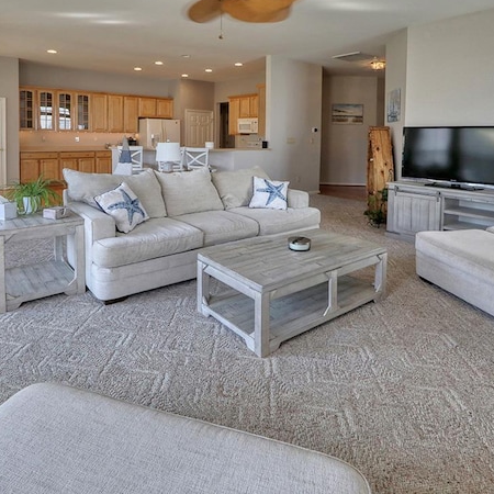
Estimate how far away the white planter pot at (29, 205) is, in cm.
325.6
